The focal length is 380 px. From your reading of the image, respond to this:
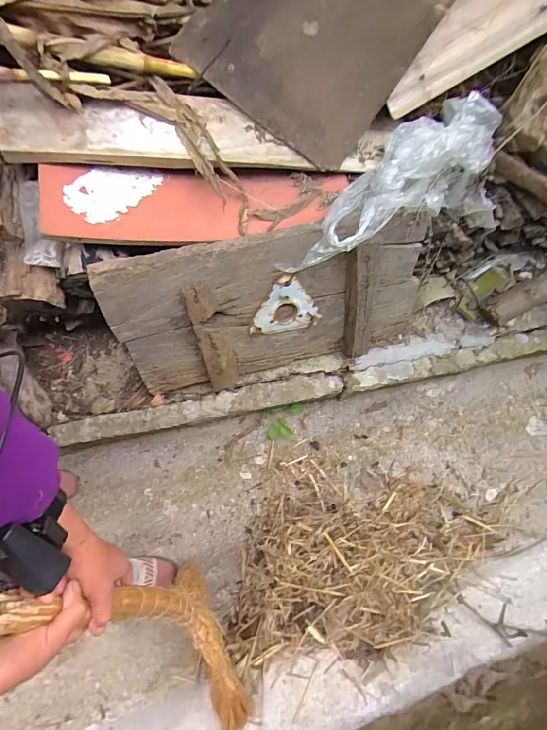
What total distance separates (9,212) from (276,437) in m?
0.783

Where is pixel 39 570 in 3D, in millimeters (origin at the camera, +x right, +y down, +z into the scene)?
(-202, 178, 328)

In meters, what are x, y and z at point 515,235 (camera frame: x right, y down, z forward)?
(0.635, -0.339, 0.997)

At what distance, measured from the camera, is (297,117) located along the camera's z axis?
28.28 inches

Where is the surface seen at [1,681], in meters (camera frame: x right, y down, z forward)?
(-0.219, 0.255, 0.306)

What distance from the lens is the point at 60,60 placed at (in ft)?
2.050

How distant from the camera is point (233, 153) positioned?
2.385 feet

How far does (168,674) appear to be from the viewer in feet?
2.777

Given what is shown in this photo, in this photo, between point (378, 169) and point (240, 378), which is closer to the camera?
point (378, 169)

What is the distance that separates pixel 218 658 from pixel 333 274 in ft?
2.542

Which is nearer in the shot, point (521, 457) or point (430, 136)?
point (430, 136)

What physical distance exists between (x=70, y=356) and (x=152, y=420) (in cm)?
27.4

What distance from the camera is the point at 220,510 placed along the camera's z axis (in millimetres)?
986

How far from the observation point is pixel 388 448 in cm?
104.8

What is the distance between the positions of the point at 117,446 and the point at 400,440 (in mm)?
776

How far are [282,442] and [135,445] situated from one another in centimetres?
40.0

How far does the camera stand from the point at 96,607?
0.394 metres

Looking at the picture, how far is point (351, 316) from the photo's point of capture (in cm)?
89.2

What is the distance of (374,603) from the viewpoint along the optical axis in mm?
843

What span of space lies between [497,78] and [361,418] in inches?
33.95

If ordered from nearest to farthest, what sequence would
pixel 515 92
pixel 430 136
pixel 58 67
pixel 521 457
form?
pixel 58 67
pixel 430 136
pixel 515 92
pixel 521 457

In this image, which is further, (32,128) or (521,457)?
(521,457)

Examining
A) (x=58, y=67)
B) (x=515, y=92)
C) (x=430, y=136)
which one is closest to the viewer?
(x=58, y=67)
